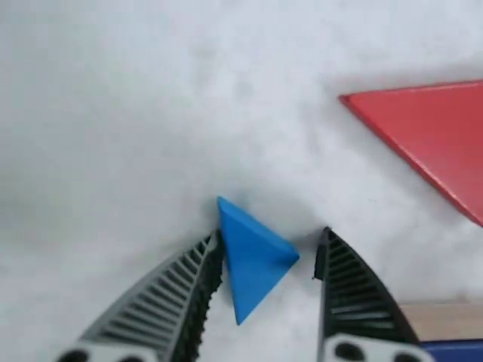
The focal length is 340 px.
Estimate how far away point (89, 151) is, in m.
0.123
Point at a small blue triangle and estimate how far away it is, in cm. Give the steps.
Location: (253, 260)
Edge pixels: (226, 261), (295, 249)
Apparent size = sqrt((295 - 226)^2 + (261 - 249)^2) = 70 px
True size ≈ 2.7 cm
Distance = focal length * true size / apparent size = 340 * 2.7 / 70 = 13.1 cm
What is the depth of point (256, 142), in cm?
12.3
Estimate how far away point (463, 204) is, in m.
0.125
